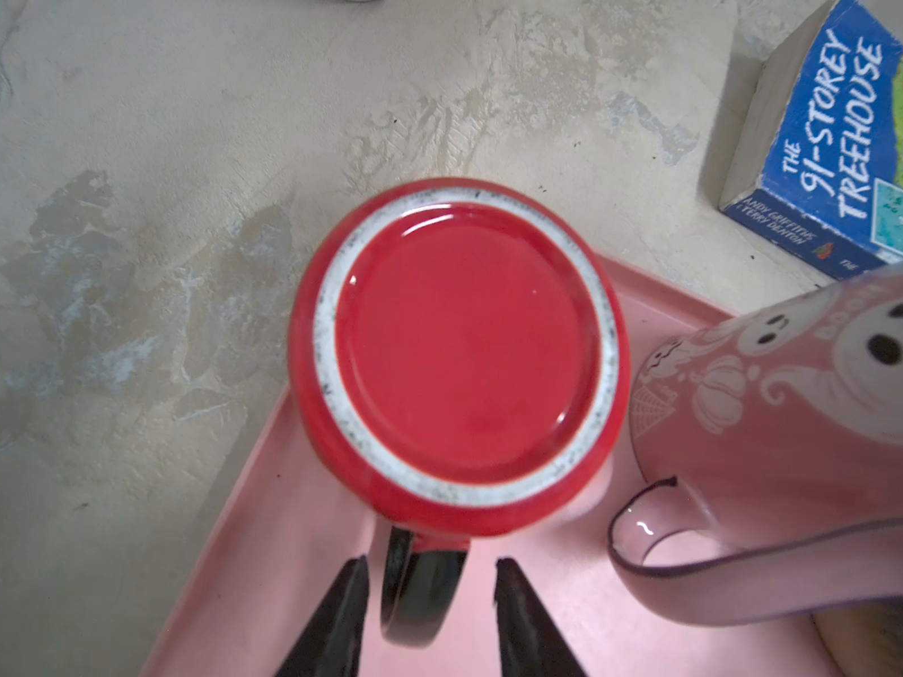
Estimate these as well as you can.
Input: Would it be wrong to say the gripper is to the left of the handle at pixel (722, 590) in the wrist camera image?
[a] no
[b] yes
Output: [a]
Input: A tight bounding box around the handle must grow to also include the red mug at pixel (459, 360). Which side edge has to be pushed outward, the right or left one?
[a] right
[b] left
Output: [b]
